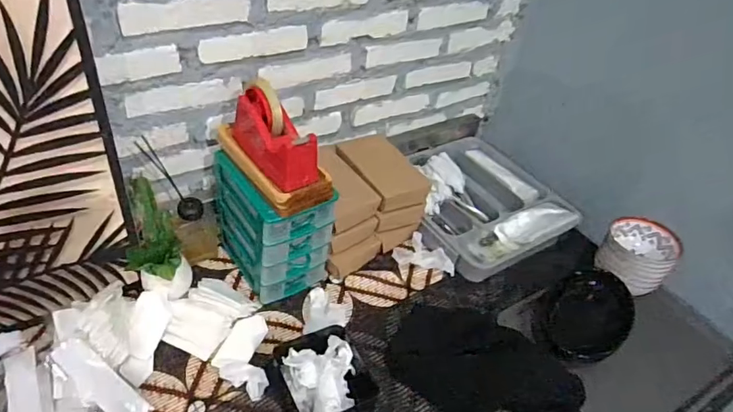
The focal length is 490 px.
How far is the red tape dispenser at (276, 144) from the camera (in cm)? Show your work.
Endpoints: (238, 97), (316, 182)
True size ≈ 17.2 cm
Apparent size = √((316 - 238)² + (182 - 97)²) = 115 px
Depth = focal length × true size / apparent size = 490 × 17.2 / 115 = 73.3 cm
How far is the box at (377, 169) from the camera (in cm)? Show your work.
Endpoints: (336, 145), (424, 206)
True size ≈ 21.3 cm
Apparent size = √((424 - 336)² + (206 - 145)²) = 107 px
Depth = focal length × true size / apparent size = 490 × 21.3 / 107 = 97.5 cm
